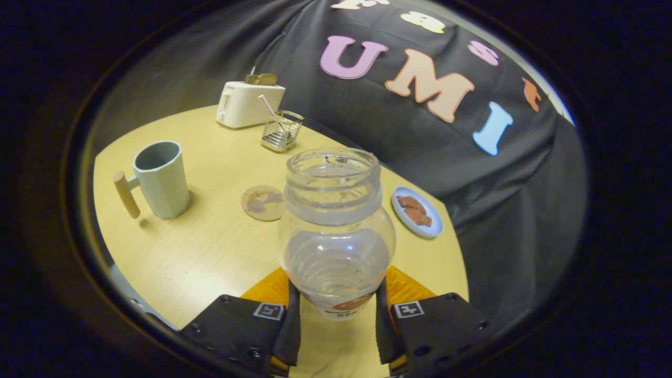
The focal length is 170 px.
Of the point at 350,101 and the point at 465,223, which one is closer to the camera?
the point at 350,101

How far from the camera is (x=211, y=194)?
254 mm

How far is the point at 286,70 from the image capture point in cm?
64.9

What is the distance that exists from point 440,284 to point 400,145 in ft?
2.099

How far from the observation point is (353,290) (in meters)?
0.079

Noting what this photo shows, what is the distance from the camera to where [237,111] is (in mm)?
390

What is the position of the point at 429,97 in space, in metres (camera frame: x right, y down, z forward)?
(0.377, -0.475, 0.537)

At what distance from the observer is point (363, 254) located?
7.8cm

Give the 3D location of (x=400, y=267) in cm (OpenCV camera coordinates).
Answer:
(12.0, 16.4, 30.1)

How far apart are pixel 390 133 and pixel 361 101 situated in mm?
210

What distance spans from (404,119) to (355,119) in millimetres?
222

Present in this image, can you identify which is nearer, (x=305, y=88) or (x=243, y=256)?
(x=243, y=256)

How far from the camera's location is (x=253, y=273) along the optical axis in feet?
0.636

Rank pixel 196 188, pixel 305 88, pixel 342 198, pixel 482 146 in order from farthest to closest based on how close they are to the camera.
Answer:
1. pixel 305 88
2. pixel 482 146
3. pixel 196 188
4. pixel 342 198

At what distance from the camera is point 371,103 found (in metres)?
0.645

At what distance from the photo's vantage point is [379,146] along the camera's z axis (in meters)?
0.742

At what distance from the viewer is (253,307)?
62mm

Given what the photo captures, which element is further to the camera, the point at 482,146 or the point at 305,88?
the point at 305,88

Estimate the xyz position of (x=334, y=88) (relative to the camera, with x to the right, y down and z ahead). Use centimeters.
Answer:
(-2.6, -56.9, 65.5)

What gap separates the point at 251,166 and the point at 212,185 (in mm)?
107

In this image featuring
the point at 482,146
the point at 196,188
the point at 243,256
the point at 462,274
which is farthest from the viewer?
the point at 482,146

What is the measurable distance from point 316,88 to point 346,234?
86.8 centimetres

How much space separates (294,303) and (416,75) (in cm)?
85.5
